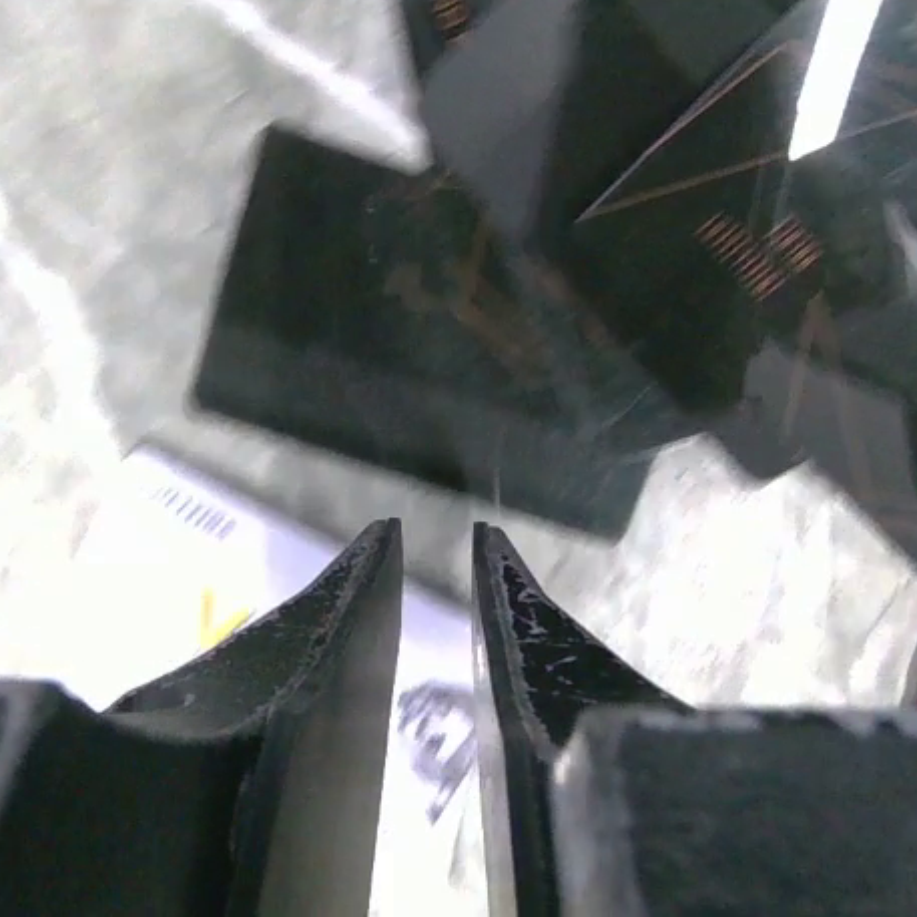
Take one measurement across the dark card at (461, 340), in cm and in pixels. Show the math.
Real size ≈ 4.6 cm
Opposite edges: (419, 475), (495, 237)
Size in pixels = sqrt((495 - 419)^2 + (475 - 237)^2) = 250 px
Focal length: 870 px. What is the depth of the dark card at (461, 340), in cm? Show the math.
Depth = focal length * real size / size in pixels = 870 * 4.6 / 250 = 16.0 cm
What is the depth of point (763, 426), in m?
0.14
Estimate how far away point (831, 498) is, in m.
0.17
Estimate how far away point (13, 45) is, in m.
0.14
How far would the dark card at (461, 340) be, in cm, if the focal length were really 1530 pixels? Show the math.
Depth = focal length * real size / size in pixels = 1530 * 4.6 / 250 = 28.2 cm
